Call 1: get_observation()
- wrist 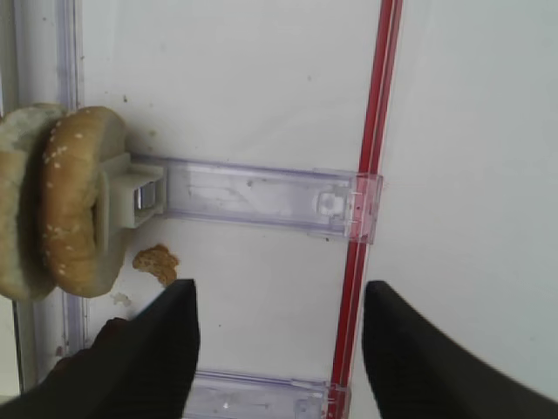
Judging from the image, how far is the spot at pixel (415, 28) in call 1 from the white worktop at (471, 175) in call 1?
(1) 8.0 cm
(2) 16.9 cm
(1)
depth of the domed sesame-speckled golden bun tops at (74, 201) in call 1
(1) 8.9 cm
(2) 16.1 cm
(2)
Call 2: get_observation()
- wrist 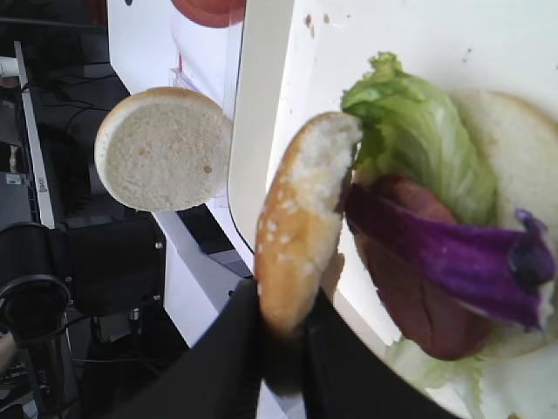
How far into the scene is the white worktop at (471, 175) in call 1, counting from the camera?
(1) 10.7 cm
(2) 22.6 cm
(2)
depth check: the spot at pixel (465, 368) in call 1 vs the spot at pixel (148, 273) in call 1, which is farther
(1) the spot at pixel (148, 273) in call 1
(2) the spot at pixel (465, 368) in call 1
(1)
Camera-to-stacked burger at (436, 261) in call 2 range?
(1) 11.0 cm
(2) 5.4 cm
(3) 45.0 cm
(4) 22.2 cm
(1)
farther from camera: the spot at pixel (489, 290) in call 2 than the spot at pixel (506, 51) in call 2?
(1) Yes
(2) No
(2)
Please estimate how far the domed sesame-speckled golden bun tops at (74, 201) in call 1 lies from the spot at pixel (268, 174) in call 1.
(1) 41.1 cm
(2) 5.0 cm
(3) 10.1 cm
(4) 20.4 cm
(3)
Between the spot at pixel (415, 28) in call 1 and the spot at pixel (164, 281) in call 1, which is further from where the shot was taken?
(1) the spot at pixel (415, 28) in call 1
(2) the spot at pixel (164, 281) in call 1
(2)
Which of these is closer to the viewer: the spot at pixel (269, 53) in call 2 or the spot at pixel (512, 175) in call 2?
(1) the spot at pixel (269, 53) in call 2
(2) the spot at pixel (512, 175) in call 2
(2)
